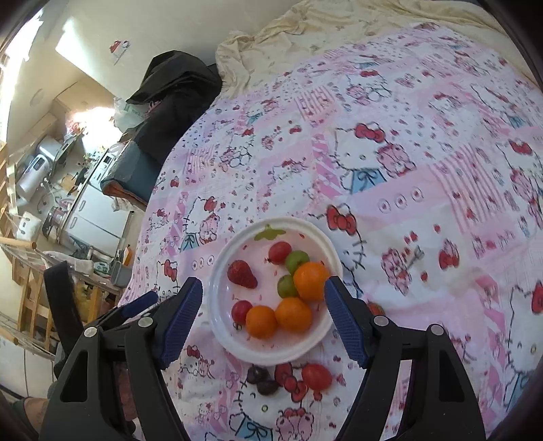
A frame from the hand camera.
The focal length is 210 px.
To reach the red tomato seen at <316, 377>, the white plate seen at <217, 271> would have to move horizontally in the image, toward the right.
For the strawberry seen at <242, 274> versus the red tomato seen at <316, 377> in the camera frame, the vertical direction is up.
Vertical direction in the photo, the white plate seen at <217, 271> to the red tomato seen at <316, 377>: down.
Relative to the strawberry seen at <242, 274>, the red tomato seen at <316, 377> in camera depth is closer.
